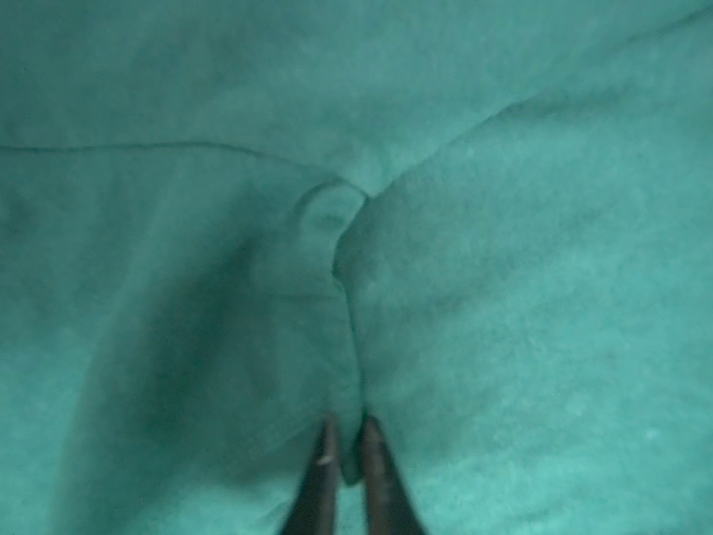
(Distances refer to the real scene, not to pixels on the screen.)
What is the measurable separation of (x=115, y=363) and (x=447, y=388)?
4.16 inches

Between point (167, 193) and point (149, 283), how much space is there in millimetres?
26

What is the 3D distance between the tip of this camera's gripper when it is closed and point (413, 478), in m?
0.03

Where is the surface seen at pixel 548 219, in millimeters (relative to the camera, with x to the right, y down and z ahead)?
(52, -12, 82)

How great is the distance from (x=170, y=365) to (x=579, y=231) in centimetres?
12.8

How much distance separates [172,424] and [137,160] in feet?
0.26

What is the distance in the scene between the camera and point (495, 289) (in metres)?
0.09

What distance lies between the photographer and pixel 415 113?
0.255 ft

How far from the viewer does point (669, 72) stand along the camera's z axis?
2.94 inches

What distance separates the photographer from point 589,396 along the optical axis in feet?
0.30

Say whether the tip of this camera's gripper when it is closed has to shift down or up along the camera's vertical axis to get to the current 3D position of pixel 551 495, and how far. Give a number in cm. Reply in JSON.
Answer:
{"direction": "down", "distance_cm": 1.9}

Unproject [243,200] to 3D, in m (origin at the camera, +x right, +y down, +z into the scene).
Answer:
(-0.032, -0.018, 0.085)

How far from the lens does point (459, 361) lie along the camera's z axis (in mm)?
92

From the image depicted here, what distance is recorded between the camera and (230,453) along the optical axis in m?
0.10

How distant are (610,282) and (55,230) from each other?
164mm

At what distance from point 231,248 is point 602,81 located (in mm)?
108

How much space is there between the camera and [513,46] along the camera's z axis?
0.239 ft

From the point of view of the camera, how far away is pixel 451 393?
0.309ft

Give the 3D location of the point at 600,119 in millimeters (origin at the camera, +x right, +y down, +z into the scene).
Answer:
(62, -35, 77)

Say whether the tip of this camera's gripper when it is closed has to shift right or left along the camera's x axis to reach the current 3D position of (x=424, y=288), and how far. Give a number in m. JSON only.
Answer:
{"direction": "right", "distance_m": 0.022}

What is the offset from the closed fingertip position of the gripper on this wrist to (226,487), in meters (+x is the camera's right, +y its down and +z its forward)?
(-0.040, 0.019, 0.004)

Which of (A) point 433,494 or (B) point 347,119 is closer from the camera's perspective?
(B) point 347,119

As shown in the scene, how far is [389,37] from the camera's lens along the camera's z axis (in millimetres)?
74
